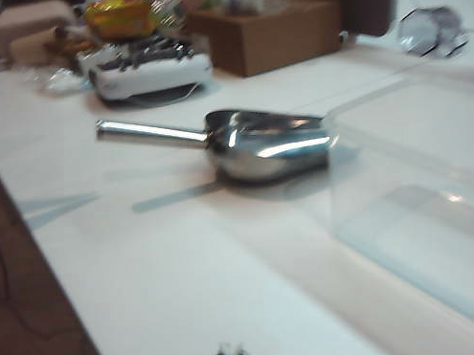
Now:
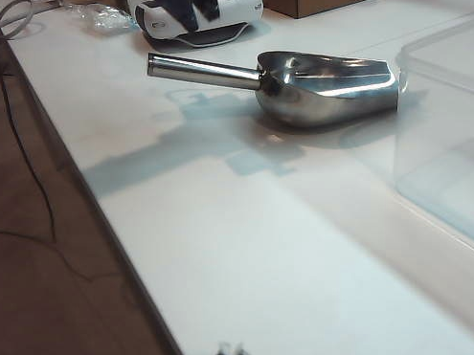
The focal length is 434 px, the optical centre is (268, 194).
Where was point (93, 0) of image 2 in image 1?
[46, 62]
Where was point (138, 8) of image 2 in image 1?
[90, 71]
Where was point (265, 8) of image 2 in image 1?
[215, 68]
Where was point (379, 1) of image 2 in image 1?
[320, 60]
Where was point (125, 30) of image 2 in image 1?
[78, 91]
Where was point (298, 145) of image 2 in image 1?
[245, 199]
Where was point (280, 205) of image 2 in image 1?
[228, 256]
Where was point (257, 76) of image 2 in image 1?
[204, 136]
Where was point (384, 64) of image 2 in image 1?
[322, 121]
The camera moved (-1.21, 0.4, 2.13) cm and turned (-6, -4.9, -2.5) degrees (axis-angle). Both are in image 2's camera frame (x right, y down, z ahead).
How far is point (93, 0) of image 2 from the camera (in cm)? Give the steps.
Same point in image 1: (46, 62)
Lens distortion: small
With the camera's turn undone = (46, 62) rotated by (6, 4.9, 2.5) degrees = (90, 8)
Disparity in y = 8 - 0 = 8 px, too small to triangulate
Estimated depth ≈ 84.3 cm
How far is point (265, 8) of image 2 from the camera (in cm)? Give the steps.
Same point in image 1: (215, 68)
Lens distortion: small
With the camera's turn undone = (215, 68) rotated by (6, 4.9, 2.5) degrees = (258, 16)
Disparity in y = 16 - 8 = 8 px, too small to triangulate
Estimated depth ≈ 75.5 cm
